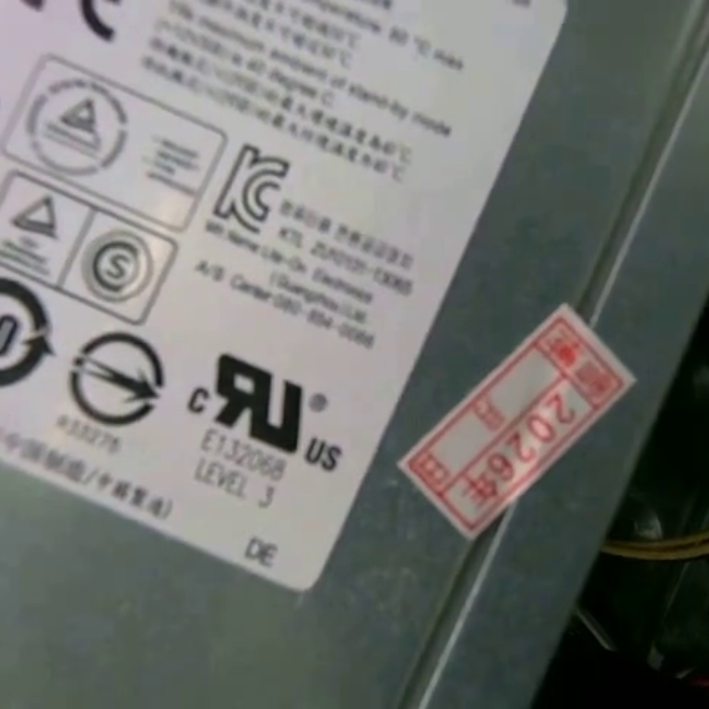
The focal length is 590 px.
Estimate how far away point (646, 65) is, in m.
0.04
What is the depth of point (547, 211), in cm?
3.8
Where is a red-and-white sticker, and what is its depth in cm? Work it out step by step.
Location: (548, 392)
Edge pixels: (435, 503), (600, 342)
Apparent span = √((600 - 435)² + (503 - 342)²) = 231 px
Physical span ≈ 1.5 cm
Distance from the camera = focal length × physical span / apparent span = 590 × 1.5 / 231 = 3.8 cm
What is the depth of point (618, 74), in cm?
3.9
